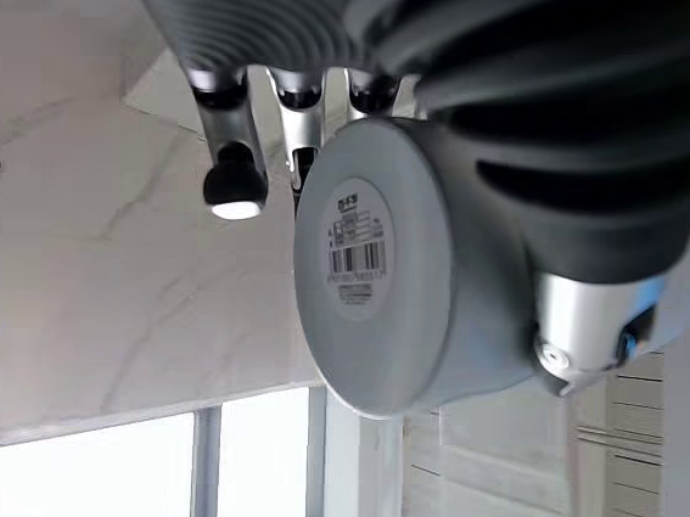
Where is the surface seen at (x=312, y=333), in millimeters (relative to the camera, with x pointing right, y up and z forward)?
(-11, -25, 121)

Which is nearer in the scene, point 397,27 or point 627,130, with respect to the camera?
point 627,130

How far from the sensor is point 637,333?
8.0cm

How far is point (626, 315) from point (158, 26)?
120 mm

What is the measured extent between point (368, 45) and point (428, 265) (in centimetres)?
4.7

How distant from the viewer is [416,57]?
7.6cm

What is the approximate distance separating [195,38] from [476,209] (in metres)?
0.08

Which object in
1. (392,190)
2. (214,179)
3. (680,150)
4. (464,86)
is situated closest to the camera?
(680,150)

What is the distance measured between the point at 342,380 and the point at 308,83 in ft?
0.35

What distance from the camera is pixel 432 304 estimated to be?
0.267 ft

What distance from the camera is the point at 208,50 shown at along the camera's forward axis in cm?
10.2

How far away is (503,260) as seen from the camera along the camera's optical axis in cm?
8.0

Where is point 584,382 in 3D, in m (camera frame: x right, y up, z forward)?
(0.056, -0.029, 0.085)

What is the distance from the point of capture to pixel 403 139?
0.09 metres

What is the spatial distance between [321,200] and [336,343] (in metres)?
0.04

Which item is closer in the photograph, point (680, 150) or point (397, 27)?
point (680, 150)

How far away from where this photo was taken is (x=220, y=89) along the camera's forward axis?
121 mm

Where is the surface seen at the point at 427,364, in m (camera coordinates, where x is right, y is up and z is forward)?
(0.019, -0.024, 0.085)

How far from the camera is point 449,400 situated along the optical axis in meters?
0.09

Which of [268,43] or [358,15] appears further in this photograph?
[268,43]

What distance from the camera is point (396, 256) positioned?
0.295 feet

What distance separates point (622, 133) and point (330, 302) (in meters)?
0.08

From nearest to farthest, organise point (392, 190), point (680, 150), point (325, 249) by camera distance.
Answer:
1. point (680, 150)
2. point (392, 190)
3. point (325, 249)
